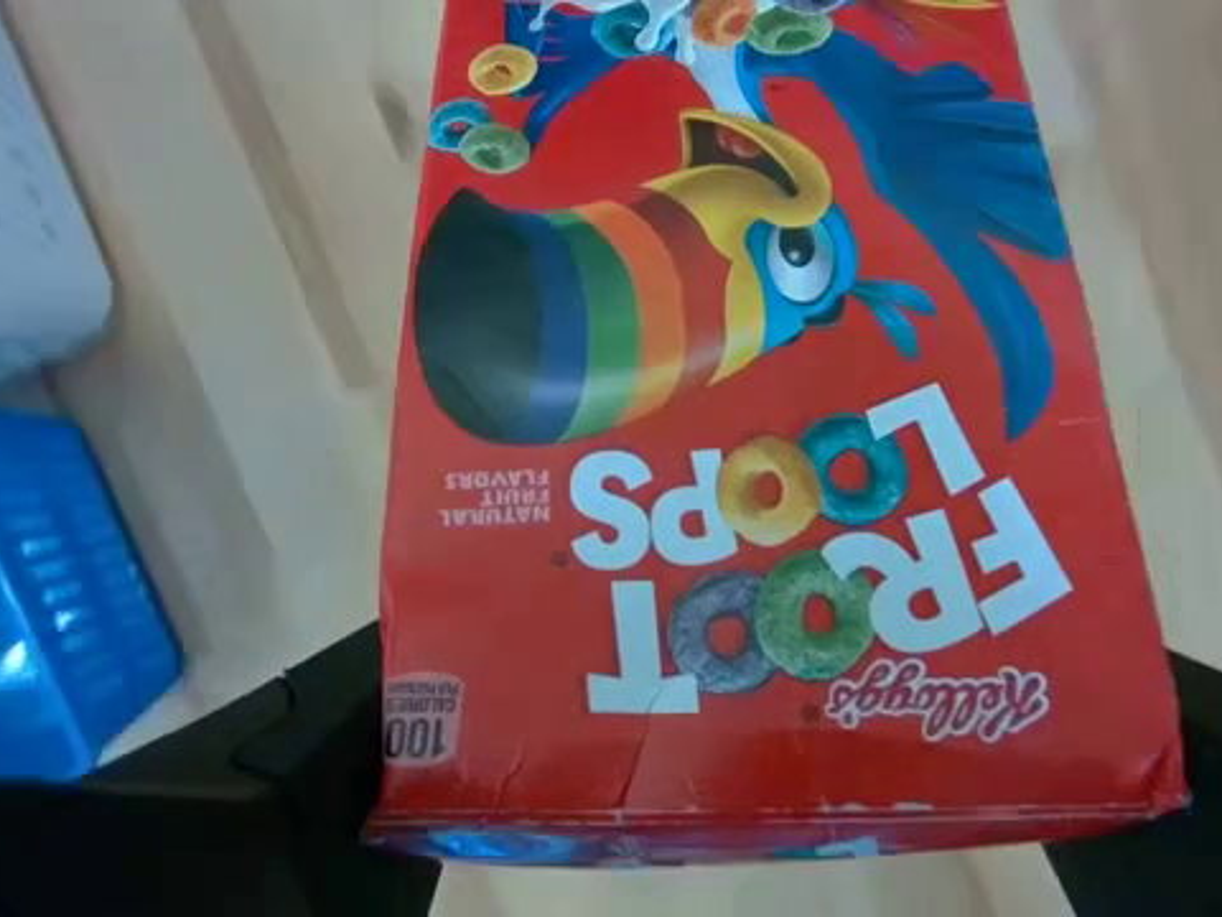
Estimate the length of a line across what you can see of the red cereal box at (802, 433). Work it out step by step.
True size: about 6.7 cm
Edges: (395, 433), (1111, 433)
Size in the image = 1111 - 395 = 716 px
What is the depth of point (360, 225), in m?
0.238
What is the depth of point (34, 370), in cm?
25.3
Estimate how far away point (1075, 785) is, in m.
0.064
